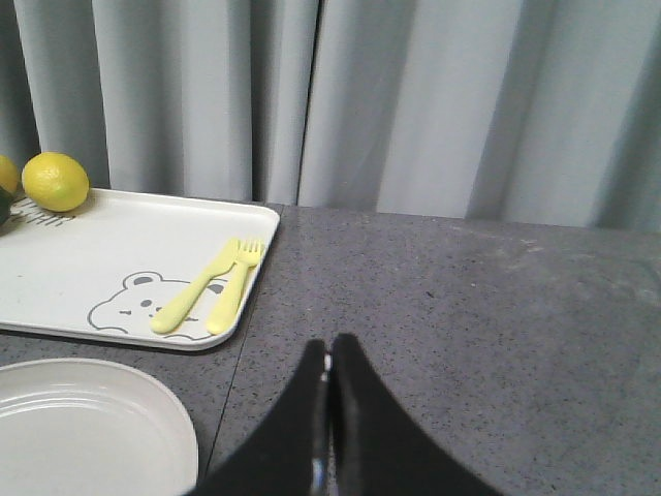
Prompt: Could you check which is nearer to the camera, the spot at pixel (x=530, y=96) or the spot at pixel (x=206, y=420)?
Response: The spot at pixel (x=206, y=420) is closer to the camera.

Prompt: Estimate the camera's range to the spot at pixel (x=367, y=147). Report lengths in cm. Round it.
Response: It's roughly 67 cm from the lens.

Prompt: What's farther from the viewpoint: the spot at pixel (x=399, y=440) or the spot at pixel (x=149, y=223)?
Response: The spot at pixel (x=149, y=223) lies farther out.

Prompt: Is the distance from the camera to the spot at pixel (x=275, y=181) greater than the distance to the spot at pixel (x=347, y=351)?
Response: yes

